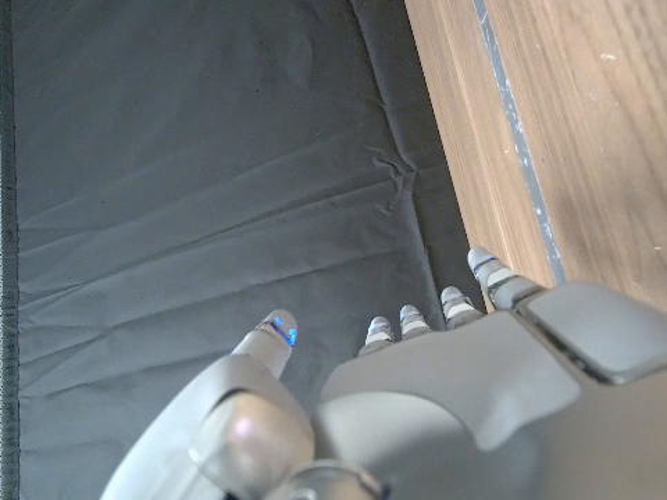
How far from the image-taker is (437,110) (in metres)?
0.47

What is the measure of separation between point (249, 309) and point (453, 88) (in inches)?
16.54

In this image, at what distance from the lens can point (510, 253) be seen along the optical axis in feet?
0.96

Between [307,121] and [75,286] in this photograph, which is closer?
[307,121]

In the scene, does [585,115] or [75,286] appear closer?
[585,115]

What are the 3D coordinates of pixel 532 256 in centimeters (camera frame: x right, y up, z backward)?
(17.1, -0.5, -24.6)

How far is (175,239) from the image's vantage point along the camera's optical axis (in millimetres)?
579

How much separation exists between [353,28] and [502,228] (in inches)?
17.53

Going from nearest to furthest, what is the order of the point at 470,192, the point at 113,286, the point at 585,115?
the point at 585,115, the point at 470,192, the point at 113,286

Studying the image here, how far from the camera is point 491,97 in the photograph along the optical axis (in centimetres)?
26.2

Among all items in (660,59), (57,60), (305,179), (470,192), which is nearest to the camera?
(660,59)

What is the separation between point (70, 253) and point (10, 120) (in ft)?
1.07

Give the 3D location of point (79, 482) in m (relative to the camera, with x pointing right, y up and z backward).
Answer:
(-0.403, -0.346, -0.544)

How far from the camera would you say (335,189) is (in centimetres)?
51.8

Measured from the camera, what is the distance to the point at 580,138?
156 millimetres

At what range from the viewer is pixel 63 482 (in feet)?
1.81

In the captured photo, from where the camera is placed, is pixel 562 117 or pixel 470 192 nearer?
pixel 562 117

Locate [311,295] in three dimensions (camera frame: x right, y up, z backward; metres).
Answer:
(-0.031, -0.067, -0.499)

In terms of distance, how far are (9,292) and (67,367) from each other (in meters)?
0.19

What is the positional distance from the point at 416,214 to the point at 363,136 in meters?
0.15

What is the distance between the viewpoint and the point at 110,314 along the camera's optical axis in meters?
0.59

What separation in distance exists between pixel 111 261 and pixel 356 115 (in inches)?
19.50

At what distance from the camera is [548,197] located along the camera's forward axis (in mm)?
202
